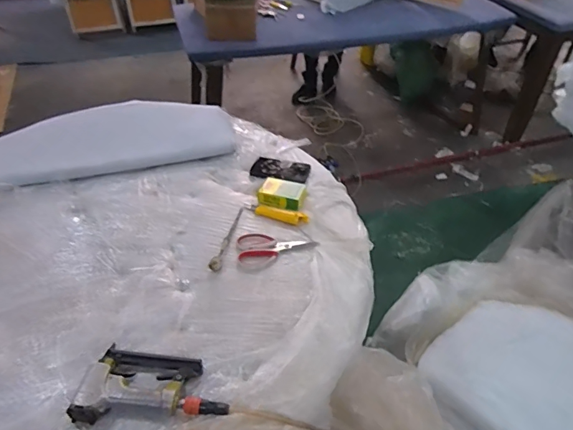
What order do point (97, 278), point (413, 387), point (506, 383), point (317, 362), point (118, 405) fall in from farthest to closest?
point (506, 383) > point (413, 387) > point (97, 278) > point (317, 362) > point (118, 405)

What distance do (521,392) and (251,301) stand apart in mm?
812

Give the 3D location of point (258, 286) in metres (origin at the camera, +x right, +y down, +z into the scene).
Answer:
(-0.062, 0.155, 0.941)

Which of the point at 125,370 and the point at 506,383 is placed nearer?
the point at 125,370

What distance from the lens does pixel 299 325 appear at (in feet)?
2.731

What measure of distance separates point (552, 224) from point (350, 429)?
1064 mm

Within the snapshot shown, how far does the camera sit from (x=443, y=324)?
154.8 cm

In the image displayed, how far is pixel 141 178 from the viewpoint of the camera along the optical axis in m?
1.211

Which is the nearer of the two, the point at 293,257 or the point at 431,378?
the point at 293,257

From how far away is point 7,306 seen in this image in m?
0.886

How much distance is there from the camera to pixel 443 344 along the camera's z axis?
53.44 inches

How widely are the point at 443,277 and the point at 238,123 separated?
1.007 meters

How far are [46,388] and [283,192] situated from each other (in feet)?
2.178

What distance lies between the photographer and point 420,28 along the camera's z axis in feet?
7.888

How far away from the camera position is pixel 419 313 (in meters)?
1.578

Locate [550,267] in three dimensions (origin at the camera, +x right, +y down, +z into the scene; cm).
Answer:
(88.5, 17.7, 146.4)

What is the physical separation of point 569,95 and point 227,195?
1.223 metres

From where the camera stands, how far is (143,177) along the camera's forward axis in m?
1.213

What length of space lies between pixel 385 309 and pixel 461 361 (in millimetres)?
468

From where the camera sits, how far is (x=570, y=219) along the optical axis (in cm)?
150.8

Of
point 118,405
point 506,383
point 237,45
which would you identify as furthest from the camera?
point 237,45

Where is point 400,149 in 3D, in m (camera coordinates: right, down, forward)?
(0.729, -0.422, 2.788)
